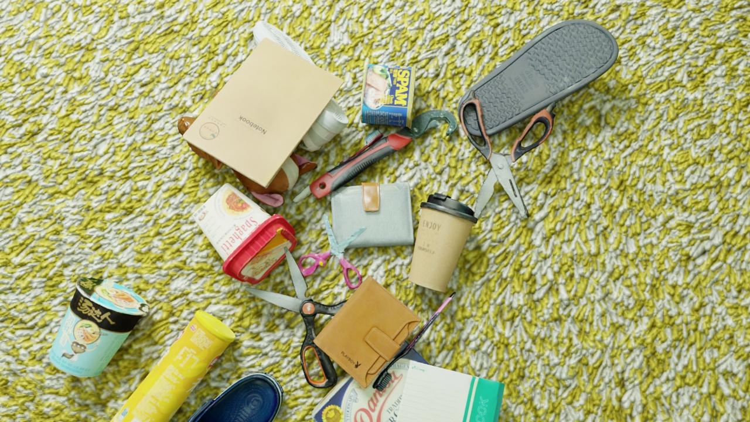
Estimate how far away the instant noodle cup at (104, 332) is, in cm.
80.0
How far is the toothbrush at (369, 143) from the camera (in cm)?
88.9
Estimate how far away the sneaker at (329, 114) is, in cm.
87.8
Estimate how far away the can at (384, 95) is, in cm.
88.0
